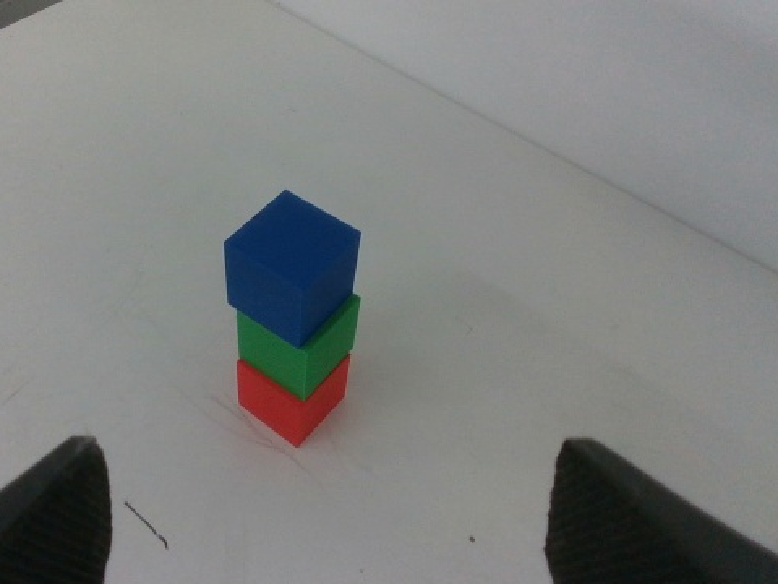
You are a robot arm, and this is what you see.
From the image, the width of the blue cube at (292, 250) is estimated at 7.0 centimetres.
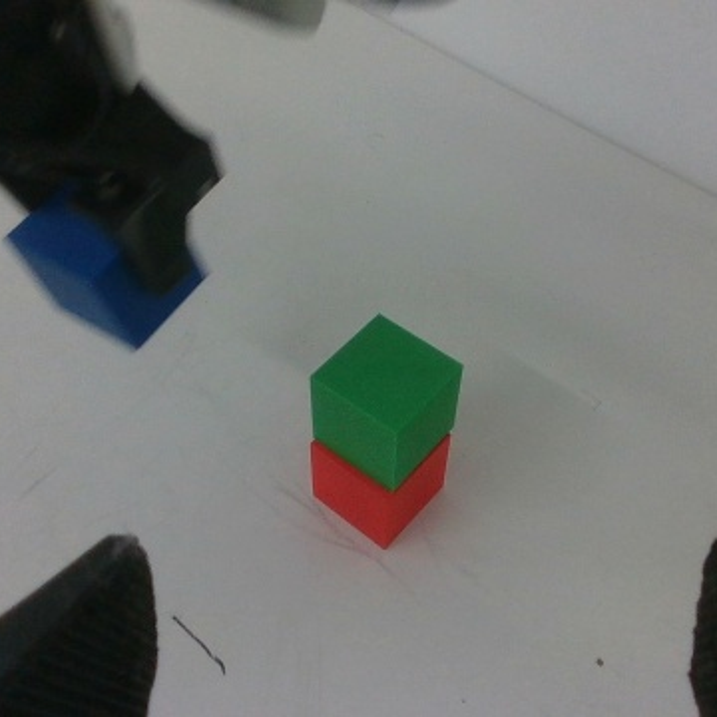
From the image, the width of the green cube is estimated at 6.7 centimetres.
